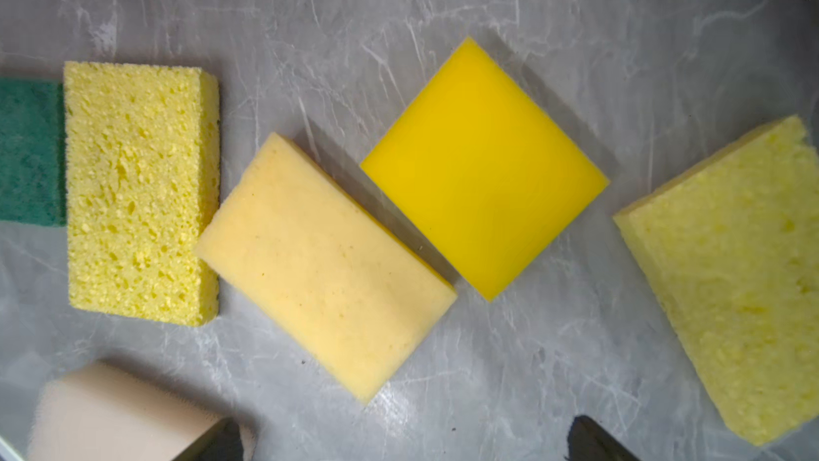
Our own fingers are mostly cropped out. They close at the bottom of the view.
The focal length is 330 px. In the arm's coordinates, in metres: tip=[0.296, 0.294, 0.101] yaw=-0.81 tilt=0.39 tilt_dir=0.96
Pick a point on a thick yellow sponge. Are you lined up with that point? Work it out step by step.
Thick yellow sponge: pixel (143, 135)
Where the gripper would land: (418, 343)
Offset right in the image ~ -0.142 m
Offset up in the image ~ 0.095 m
Image right, in the arm's axes = (cos(yaw), sin(yaw)) = (cos(-0.81), sin(-0.81)) = (0.689, -0.724)
Image up, in the arm's axes = (-sin(yaw), cos(yaw)) = (0.724, 0.689)
Move = offset right * image right + offset up * image up = -0.142 * (0.689, -0.724) + 0.095 * (0.724, 0.689) = (-0.029, 0.168) m
Goal = tip + move = (0.296, 0.294) + (-0.029, 0.168) = (0.267, 0.462) m
Length of the move = sqrt((-0.029)**2 + 0.168**2) = 0.170 m
Lined up (within 0.02 m)? 0.170 >= 0.02, so no
